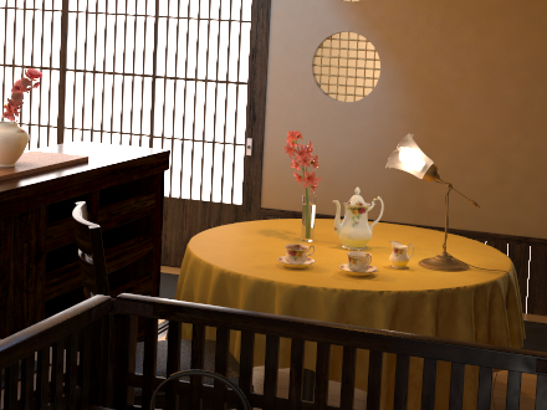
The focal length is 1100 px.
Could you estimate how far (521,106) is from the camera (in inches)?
243

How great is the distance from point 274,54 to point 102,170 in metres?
2.31

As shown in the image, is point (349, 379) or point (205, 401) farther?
point (205, 401)

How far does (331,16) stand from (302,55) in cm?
29

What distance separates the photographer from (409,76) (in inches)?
251

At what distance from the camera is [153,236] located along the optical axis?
16.9 feet

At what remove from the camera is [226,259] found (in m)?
4.25

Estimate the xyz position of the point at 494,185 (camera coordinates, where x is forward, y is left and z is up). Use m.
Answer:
(6.30, -1.26, 0.11)

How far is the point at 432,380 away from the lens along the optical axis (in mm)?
2490

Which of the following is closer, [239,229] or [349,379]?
[349,379]

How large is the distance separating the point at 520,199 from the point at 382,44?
3.92ft

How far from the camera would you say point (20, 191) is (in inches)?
157

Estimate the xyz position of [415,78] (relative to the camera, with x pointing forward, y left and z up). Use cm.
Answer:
(635, -83, 73)

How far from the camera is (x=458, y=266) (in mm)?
4251

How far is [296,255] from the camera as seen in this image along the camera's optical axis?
4.14 m

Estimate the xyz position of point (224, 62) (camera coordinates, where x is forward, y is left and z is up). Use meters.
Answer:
(8.61, 0.39, 1.12)

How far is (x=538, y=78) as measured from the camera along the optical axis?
20.1 ft

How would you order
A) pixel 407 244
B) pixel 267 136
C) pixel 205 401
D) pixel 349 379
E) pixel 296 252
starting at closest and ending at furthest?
pixel 349 379, pixel 205 401, pixel 296 252, pixel 407 244, pixel 267 136

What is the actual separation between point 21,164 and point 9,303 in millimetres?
605

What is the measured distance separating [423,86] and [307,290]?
274 cm

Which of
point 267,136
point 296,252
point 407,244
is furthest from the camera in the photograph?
point 267,136

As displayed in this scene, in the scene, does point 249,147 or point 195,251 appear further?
point 249,147

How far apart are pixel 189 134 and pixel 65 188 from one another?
455 cm
